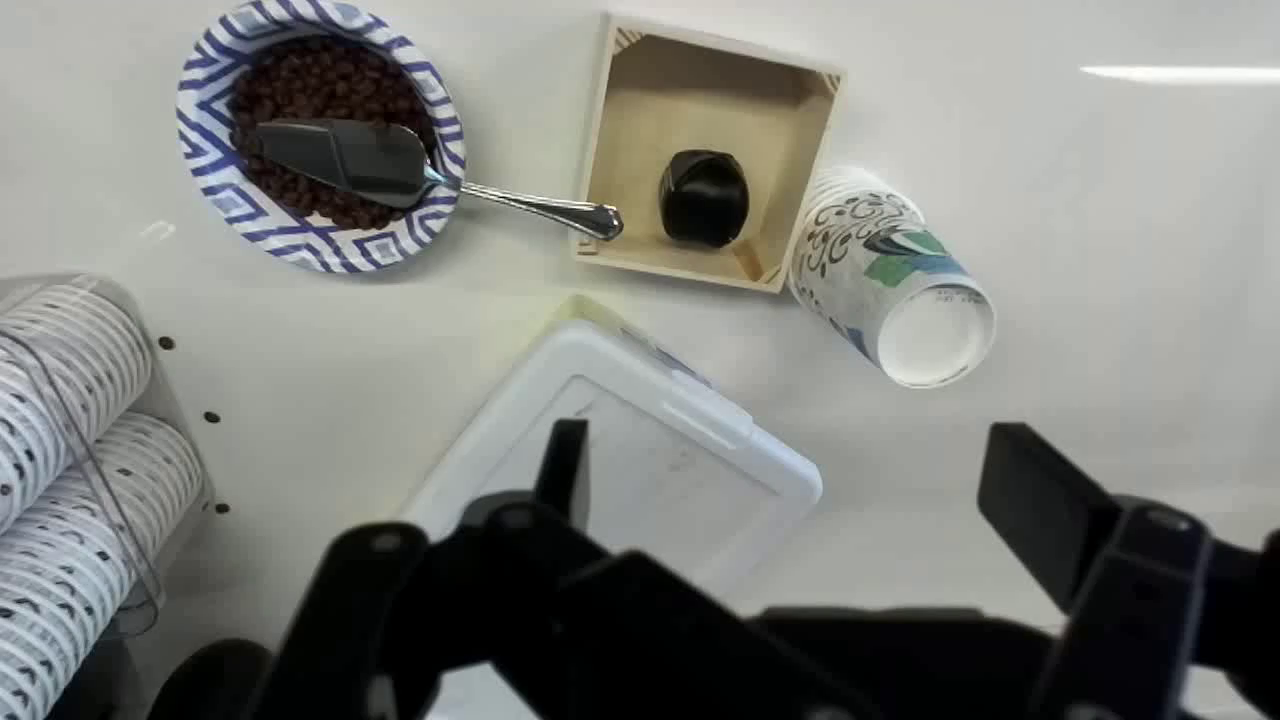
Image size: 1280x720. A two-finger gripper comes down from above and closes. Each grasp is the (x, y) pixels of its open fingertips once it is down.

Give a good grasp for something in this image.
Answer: [[642, 175], [755, 214]]

